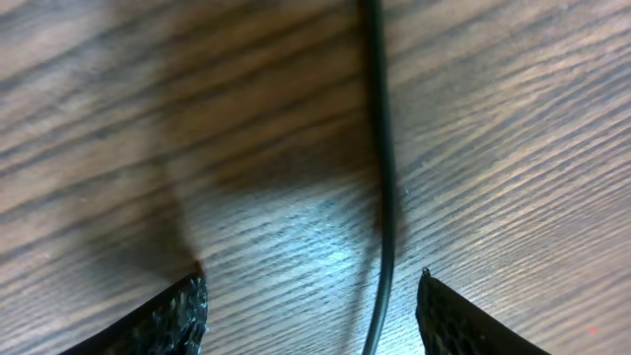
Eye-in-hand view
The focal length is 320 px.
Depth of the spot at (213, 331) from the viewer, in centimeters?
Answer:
About 10.7 cm from the camera.
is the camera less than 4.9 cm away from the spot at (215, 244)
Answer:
no
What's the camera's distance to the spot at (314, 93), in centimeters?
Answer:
I'd estimate 7.6 cm.
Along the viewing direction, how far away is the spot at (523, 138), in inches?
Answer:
It's roughly 3.6 in from the lens.
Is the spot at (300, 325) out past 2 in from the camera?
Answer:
yes
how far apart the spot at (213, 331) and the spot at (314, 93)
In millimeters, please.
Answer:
Roughly 85 mm.
